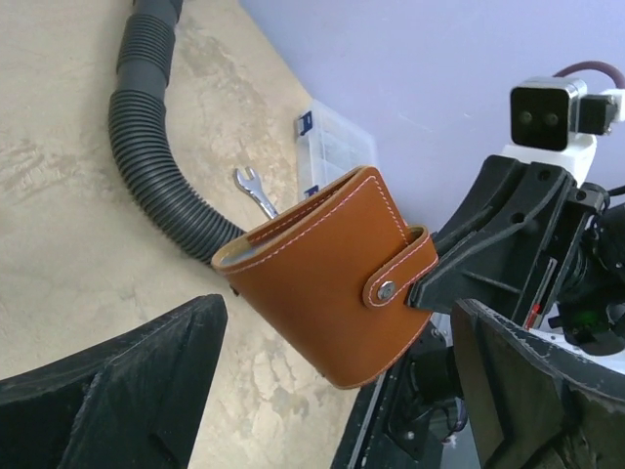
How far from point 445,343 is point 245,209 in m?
0.37

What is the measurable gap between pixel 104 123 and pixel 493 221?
34.9cm

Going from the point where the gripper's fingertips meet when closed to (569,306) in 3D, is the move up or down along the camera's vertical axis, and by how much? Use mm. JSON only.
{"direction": "down", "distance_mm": 30}

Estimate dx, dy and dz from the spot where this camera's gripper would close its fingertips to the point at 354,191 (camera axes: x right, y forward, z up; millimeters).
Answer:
(8, 17, 42)

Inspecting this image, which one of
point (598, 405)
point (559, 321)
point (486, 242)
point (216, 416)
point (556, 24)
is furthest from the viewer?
point (556, 24)

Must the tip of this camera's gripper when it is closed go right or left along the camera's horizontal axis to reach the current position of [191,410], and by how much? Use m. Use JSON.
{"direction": "left", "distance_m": 0.043}

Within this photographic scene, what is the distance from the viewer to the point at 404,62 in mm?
622

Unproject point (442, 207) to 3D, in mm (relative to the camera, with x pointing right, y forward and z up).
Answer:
(234, 731, 48)

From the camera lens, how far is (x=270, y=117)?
22.48 inches

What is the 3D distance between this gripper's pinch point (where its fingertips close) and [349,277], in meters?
0.03

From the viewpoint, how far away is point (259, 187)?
499mm

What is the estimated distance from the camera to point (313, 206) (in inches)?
6.79

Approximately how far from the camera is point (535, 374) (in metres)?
0.08

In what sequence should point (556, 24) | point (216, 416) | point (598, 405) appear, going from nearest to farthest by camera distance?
1. point (598, 405)
2. point (216, 416)
3. point (556, 24)

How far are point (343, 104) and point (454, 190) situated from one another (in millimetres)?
239

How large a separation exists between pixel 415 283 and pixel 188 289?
0.25m

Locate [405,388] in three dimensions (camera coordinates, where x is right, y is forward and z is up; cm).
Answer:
(11.8, 51.8, -19.4)

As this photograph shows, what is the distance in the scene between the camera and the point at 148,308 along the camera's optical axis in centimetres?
36.0

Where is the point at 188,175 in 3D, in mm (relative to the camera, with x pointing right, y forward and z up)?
(-124, 442, 60)

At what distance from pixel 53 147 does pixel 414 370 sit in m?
0.46

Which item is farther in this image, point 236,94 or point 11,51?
point 236,94

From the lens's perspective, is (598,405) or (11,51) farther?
(11,51)

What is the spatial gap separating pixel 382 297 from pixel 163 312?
0.24 meters

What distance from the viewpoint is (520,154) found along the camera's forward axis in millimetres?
264

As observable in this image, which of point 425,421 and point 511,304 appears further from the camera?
point 425,421

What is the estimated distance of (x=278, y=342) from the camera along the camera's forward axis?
43.6 centimetres

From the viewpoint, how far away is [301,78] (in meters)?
0.70
